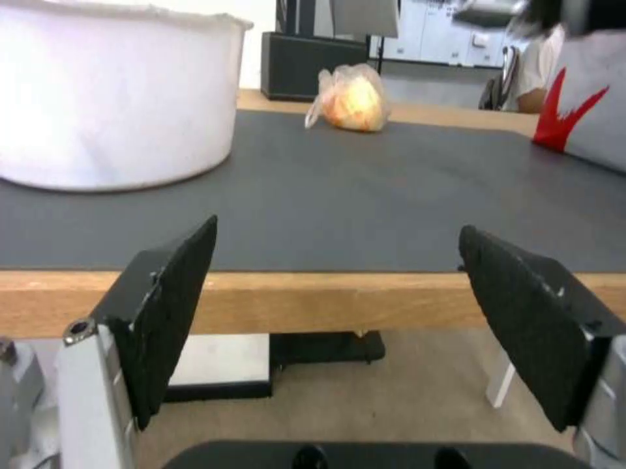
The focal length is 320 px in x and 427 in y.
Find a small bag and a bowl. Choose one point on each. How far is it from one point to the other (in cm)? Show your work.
Small bag: pixel (352, 97), depth ≈ 44.7 cm
Bowl: pixel (124, 97), depth ≈ 21.1 cm
Offset across the image ≈ 19.8 cm
Depth offset = 44.7 − 21.1 = 23.6 cm
Straight-line distance = √(offset across the image² + depth offset²) = √(19.8² + 23.6²) = 30.8 cm
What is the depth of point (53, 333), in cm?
18.4
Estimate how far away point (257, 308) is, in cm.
19.6
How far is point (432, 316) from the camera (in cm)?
21.5
